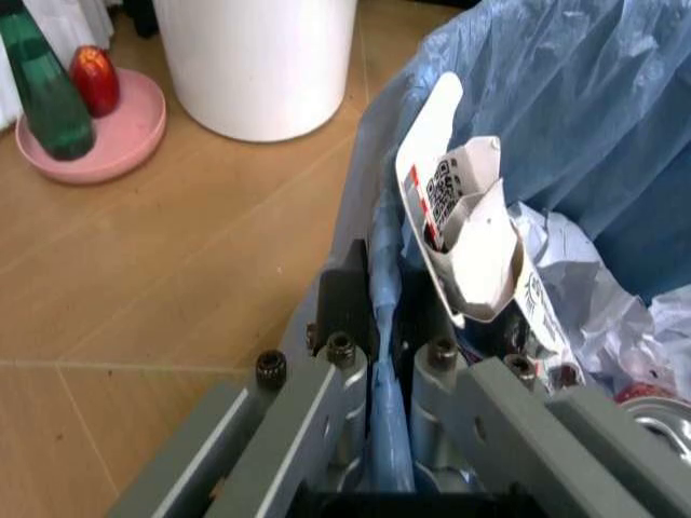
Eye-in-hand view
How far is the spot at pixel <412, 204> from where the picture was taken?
11.2 cm
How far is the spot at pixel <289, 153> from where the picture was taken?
61.2 cm
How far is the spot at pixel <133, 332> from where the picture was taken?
42.8 cm
